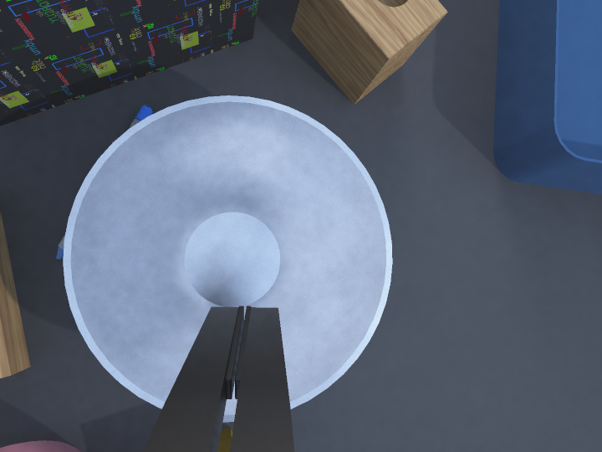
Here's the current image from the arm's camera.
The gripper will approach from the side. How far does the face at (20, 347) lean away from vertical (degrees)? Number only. 0
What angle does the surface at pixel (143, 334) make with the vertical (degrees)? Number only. 33
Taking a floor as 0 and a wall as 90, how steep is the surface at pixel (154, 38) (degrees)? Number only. 90
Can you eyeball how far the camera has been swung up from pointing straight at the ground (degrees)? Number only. 12
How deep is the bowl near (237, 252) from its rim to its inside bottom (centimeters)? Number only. 7.1
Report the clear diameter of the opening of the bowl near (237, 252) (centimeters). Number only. 15.6
